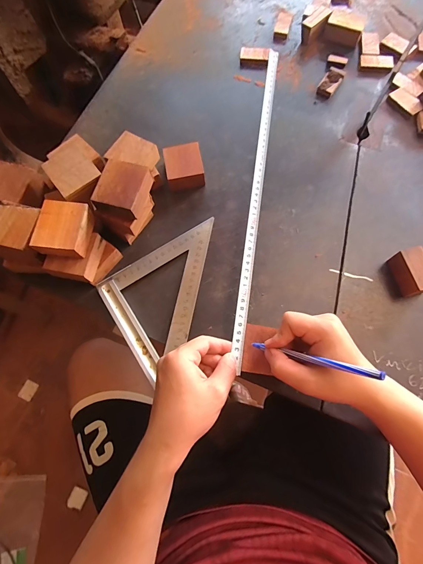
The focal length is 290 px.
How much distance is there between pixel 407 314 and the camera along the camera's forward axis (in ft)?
1.251

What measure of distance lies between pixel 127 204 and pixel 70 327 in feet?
3.453

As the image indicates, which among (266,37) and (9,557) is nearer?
(266,37)

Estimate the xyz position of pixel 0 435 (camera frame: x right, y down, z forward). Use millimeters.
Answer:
(-816, 593, 1126)

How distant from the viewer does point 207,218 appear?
0.435m

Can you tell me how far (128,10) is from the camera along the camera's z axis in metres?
1.322

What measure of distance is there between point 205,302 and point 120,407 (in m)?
0.273

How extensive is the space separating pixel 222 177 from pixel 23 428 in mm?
1264

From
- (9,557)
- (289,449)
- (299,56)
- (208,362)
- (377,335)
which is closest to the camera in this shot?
(208,362)

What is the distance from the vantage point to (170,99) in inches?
20.26

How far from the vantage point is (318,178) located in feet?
1.470

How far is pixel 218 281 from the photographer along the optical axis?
15.93 inches

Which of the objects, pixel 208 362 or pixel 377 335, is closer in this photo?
pixel 208 362

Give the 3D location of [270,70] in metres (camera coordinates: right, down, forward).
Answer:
(0.093, -0.334, 0.461)

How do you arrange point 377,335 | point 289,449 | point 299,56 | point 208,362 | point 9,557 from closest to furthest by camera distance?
point 208,362 < point 377,335 < point 289,449 < point 299,56 < point 9,557

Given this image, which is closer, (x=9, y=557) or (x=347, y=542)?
(x=347, y=542)

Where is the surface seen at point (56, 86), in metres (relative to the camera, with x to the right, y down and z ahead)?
(-0.373, -0.471, 0.702)

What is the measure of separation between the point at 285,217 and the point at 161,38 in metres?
0.444

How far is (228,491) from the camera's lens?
0.446m

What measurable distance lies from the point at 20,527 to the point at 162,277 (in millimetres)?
1244

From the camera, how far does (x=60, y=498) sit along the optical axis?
43.07 inches

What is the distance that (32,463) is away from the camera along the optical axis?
111.4cm

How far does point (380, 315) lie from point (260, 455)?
1.000 feet
